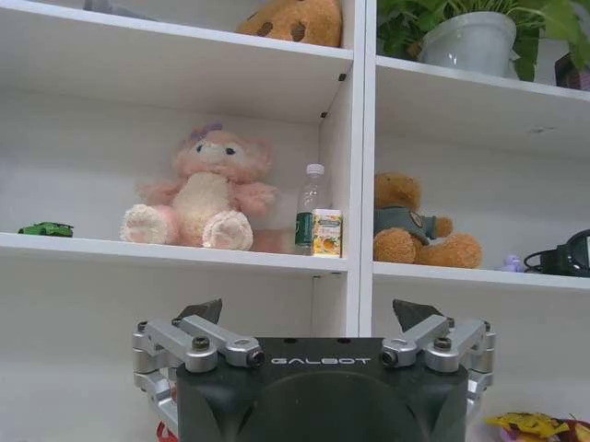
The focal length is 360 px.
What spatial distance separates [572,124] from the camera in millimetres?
742

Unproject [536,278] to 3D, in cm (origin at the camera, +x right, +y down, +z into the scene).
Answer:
(38.9, 8.7, 56.9)

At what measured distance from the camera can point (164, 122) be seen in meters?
0.761

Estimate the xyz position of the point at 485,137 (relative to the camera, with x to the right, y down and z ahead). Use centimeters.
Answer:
(44.4, -19.7, 81.9)

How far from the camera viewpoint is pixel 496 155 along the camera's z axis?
876mm

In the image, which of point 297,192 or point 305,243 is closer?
point 305,243

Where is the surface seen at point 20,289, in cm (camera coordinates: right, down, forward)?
(-50.2, 12.3, 66.8)

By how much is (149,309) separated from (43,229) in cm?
26.4

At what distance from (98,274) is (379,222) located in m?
0.547

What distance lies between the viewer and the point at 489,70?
2.148 ft

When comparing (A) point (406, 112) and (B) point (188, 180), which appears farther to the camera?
(A) point (406, 112)

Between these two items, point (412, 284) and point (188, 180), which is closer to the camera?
point (188, 180)

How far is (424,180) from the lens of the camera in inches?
32.79

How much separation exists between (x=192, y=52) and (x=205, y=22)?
0.296 meters

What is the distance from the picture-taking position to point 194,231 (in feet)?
1.932

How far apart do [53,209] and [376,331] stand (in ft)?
2.272

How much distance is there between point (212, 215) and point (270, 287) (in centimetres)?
22.0

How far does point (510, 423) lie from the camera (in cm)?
68.5

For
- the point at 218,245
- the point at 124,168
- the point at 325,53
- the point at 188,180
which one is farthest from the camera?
the point at 124,168

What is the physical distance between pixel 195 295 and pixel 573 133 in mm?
871

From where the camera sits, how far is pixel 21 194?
0.696m

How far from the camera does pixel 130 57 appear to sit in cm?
60.8

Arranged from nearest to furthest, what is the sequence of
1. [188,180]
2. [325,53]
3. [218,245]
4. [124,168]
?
[218,245] → [325,53] → [188,180] → [124,168]
